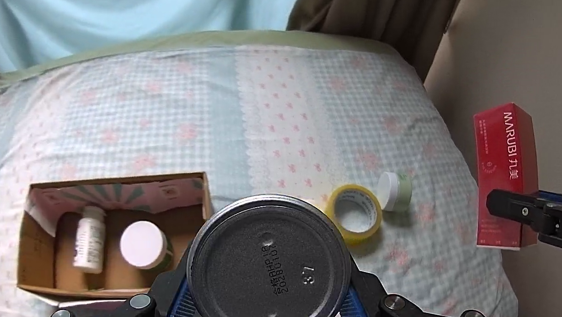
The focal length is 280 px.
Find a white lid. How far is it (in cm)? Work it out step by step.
Pixel: (388, 191)
Edge pixels: (383, 209), (390, 171)
Size in pixels = √((390 − 383)² + (209 − 171)²) = 39 px
Actual size ≈ 6.5 cm
Distance from the camera = focal length × actual size ÷ size in pixels = 280 × 6.5 ÷ 39 = 46.7 cm
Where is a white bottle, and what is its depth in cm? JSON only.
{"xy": [90, 240], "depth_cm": 36.8}
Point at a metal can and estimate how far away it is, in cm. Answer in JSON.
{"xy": [268, 270], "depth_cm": 8.4}
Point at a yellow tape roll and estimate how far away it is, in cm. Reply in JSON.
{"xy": [355, 215], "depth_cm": 48.0}
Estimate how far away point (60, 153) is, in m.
0.485
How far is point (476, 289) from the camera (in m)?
0.406
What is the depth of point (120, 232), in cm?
42.1
